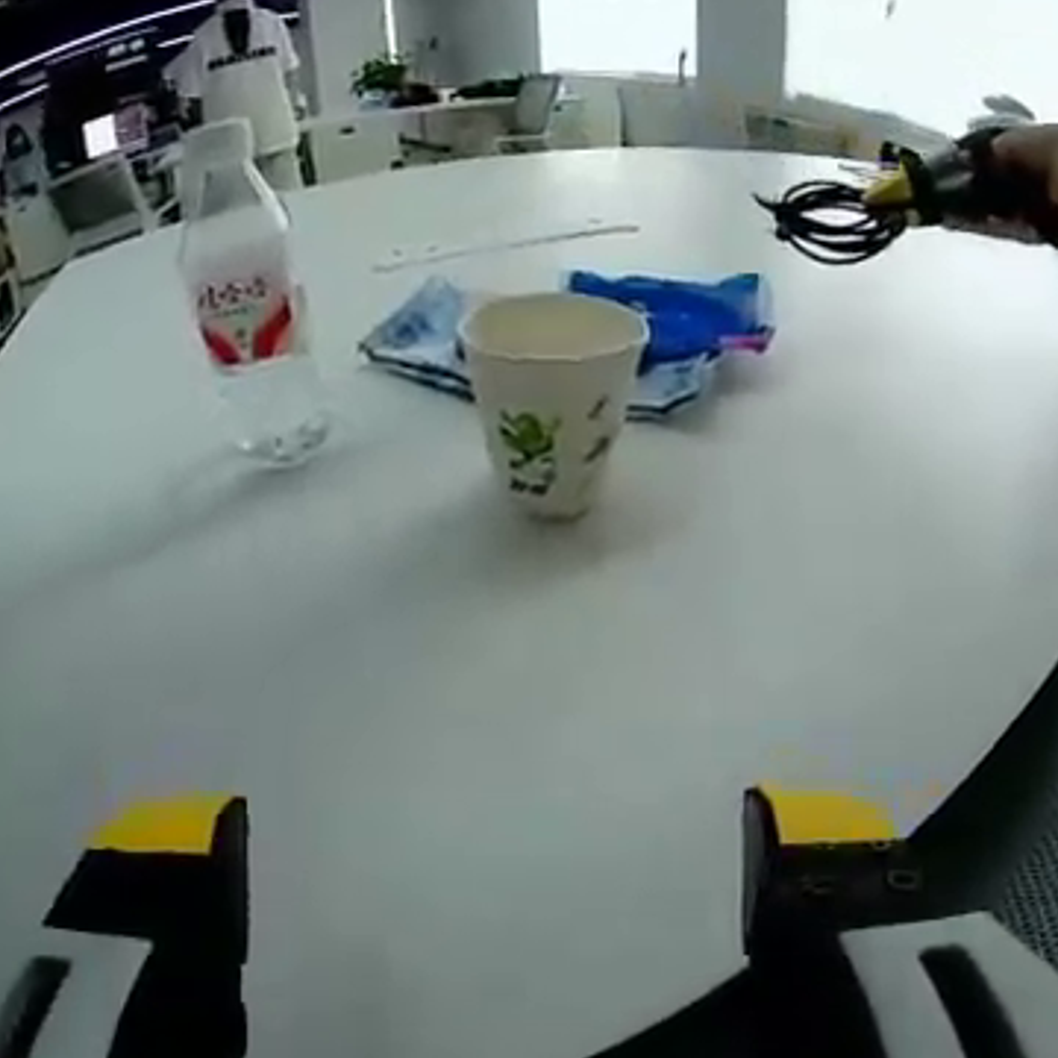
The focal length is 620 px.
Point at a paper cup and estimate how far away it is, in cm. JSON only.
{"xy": [565, 398], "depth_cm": 22.3}
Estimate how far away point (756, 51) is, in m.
2.198
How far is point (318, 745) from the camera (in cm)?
19.3
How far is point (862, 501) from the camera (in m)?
0.268
